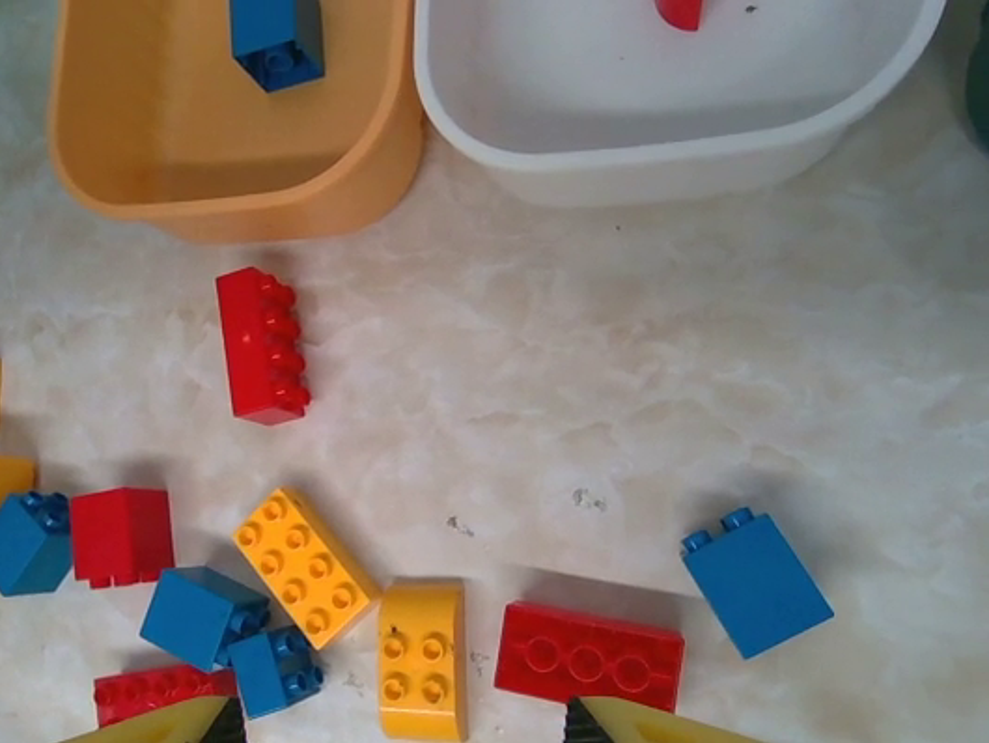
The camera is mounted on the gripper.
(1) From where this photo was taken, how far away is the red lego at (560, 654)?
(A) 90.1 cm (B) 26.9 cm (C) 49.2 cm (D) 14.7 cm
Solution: (B)
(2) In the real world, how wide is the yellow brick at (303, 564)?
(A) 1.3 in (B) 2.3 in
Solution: (A)
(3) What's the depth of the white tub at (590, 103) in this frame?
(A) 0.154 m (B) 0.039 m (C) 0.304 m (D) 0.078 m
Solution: (C)
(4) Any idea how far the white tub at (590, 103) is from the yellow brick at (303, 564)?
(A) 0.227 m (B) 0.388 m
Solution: (A)
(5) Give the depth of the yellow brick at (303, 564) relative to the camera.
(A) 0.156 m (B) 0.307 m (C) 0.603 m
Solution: (B)
